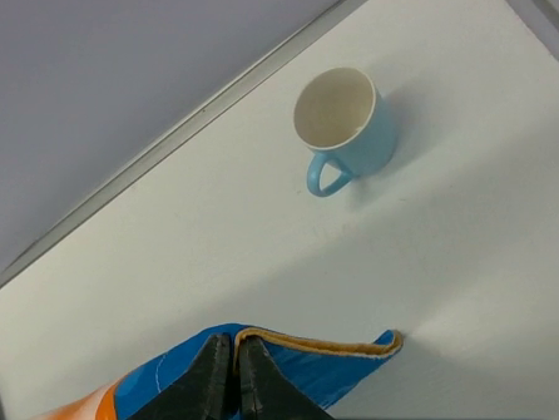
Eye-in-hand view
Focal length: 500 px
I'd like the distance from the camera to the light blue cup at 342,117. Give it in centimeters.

47.1 cm, roughly.

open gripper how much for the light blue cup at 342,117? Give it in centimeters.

Best guess: 8.1 cm.

